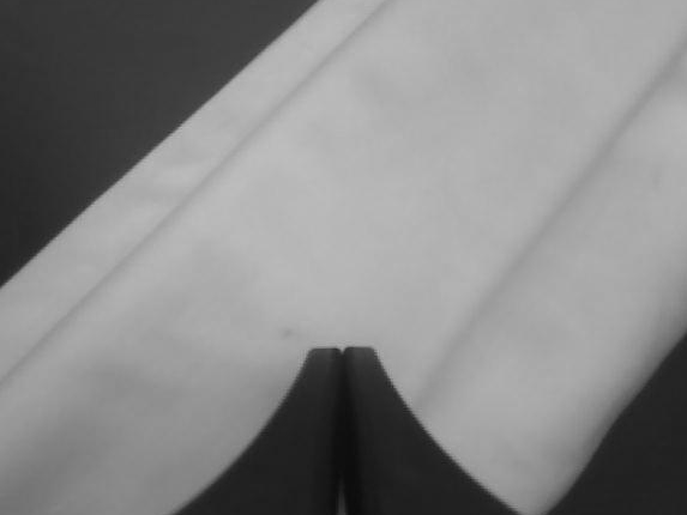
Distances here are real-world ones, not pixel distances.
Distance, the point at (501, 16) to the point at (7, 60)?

About 13.1cm

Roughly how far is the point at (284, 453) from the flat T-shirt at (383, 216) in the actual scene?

About 8.8cm

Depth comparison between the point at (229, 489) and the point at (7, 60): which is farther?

The point at (7, 60)

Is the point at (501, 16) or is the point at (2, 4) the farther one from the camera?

The point at (501, 16)

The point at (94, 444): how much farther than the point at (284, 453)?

About 5.8cm

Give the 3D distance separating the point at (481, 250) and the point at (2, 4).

About 13.6cm

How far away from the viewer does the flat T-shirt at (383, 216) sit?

About 15.7cm

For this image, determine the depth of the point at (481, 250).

About 16.2cm

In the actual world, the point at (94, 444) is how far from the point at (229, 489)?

About 8.1cm

